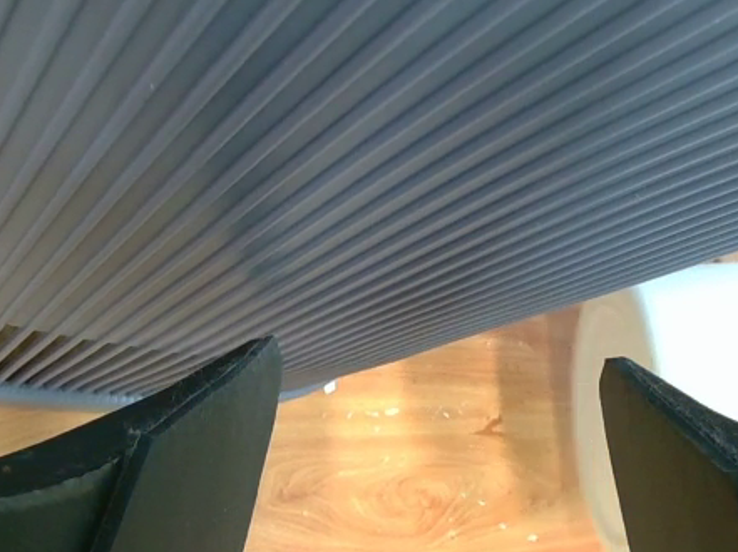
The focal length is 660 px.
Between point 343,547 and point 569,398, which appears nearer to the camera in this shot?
point 343,547

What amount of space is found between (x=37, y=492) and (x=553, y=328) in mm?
407

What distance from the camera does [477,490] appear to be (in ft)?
1.202

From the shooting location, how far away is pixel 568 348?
17.52 inches

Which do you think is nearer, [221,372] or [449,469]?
[221,372]

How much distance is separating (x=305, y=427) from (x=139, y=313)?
0.559 feet

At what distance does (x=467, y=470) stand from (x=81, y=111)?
31.8 centimetres

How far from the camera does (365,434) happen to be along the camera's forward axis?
1.097 ft

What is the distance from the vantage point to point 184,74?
0.281 ft

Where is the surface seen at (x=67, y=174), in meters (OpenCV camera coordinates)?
(-0.047, -0.016, 0.108)

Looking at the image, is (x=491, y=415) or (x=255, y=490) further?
(x=491, y=415)

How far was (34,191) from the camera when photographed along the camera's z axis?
11.4 cm

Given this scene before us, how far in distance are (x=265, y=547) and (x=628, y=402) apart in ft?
0.708

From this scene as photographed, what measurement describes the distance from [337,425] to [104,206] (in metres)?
0.231

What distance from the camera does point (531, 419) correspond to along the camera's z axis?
407 mm

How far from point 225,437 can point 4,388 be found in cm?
15.8

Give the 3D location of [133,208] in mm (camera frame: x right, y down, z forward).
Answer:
(-39, -11, 115)

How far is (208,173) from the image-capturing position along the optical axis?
104 mm

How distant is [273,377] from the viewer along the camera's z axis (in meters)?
0.149

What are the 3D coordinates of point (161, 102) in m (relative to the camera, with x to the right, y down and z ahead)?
(-0.027, -0.023, 0.090)

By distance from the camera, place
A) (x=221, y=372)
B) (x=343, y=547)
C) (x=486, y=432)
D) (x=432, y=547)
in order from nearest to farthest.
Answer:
(x=221, y=372) < (x=343, y=547) < (x=432, y=547) < (x=486, y=432)

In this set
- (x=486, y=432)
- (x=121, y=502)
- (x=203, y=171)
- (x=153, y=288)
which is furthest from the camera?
(x=486, y=432)

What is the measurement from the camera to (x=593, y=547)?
16.10 inches
